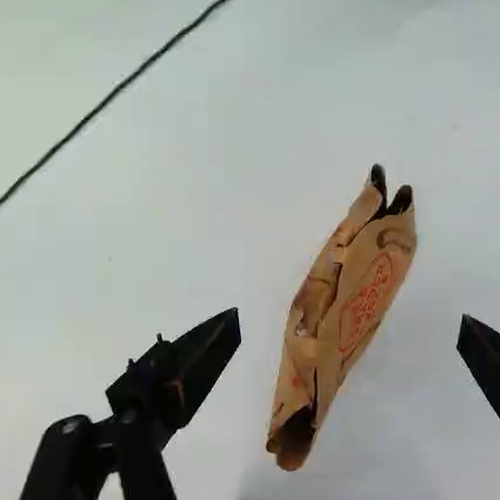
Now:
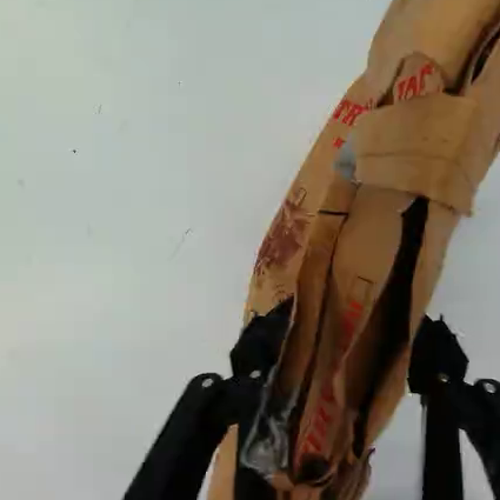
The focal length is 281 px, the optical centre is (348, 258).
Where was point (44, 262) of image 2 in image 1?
[161, 313]
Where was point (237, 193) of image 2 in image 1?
[283, 273]
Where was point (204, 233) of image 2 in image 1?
[262, 295]
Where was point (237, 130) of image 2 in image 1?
[286, 241]
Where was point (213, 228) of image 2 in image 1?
[267, 293]
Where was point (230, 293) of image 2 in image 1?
[272, 333]
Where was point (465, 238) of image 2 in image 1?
[411, 297]
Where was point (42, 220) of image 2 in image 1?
[168, 288]
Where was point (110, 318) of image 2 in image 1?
hidden
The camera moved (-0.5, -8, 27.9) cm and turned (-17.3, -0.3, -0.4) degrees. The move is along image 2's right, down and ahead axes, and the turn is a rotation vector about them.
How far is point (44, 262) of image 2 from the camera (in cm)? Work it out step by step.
In image 1: (161, 313)
Lens distortion: too large to triangulate
Estimated depth ≈ 38.2 cm
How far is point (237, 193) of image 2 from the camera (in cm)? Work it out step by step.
In image 1: (283, 273)
Lens distortion: small
Without the rotation = (283, 273) rotated by (17.3, 0.3, 0.4) degrees = (283, 186)
Parallax in x = 283 − 237 = 46 px
Pixels from centre = 283 − 348 = -65 px
Depth = (focal length × move right − pixels from centre × move ahead) ÷ parallax = (281 × (-0.5) − (-65) × 27.9) ÷ 46 = (-140.5 − (-1813.5)) ÷ 46 = 1673 ÷ 46 = 36.4 cm
